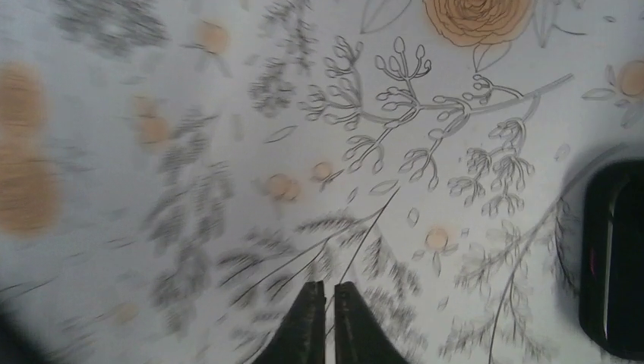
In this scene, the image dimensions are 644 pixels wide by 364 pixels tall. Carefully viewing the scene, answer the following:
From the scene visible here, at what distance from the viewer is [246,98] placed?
0.136 metres

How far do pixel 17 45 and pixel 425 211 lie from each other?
0.628 feet

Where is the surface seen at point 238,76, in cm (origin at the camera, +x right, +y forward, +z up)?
(-3.5, 13.5, 4.3)

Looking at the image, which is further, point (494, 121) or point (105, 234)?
point (105, 234)

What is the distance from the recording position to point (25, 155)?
0.494 feet

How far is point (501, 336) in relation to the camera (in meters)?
0.137

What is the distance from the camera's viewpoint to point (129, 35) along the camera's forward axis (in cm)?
13.8

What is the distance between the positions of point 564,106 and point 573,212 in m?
0.042

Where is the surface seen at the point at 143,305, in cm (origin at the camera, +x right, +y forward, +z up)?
(-8.5, 15.4, -5.9)

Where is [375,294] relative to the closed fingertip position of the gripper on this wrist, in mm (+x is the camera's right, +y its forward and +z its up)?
(21, 46, -14)

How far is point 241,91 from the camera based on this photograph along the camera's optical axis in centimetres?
13.6

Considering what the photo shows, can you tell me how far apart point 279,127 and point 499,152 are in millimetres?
88

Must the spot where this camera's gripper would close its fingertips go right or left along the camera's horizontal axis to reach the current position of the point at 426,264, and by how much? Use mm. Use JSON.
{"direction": "right", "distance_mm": 41}

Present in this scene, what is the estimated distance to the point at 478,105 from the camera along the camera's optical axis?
127 mm

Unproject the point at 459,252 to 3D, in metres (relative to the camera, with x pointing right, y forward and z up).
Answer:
(0.056, 0.135, -0.029)

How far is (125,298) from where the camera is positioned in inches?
6.07

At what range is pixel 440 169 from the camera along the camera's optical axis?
131 millimetres

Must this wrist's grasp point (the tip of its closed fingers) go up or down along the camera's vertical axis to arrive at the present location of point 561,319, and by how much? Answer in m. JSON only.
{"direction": "down", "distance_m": 0.023}

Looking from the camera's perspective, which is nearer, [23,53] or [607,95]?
[607,95]

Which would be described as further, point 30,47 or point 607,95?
point 30,47

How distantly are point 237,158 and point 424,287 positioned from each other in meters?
0.096

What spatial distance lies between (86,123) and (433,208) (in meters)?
0.155

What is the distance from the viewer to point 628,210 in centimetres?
11.7

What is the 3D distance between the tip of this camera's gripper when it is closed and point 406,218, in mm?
55

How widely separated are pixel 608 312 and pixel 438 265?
62 mm
